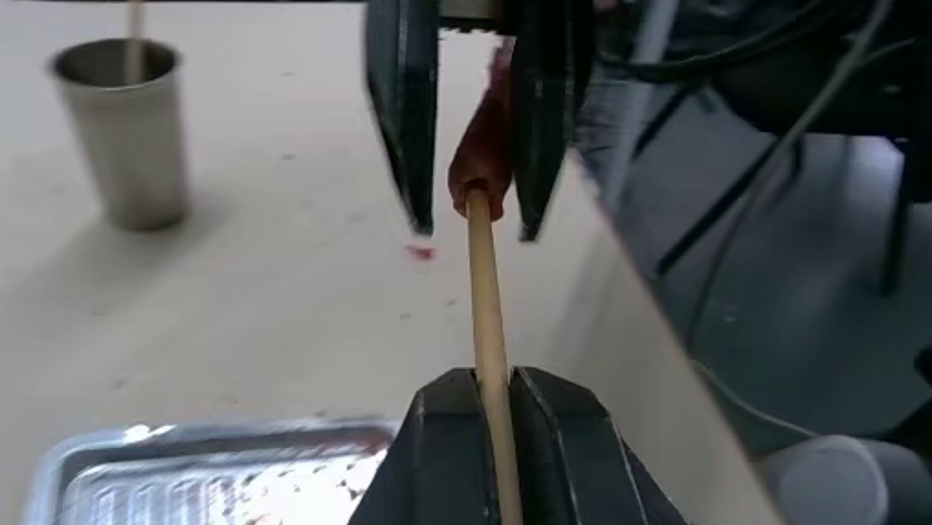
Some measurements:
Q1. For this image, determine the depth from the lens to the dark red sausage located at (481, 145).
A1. 137 mm

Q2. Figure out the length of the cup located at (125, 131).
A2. 103 mm

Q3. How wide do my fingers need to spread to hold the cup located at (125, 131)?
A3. 50 mm

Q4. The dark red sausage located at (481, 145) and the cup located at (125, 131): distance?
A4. 289 mm

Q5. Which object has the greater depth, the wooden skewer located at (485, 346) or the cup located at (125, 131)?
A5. the cup

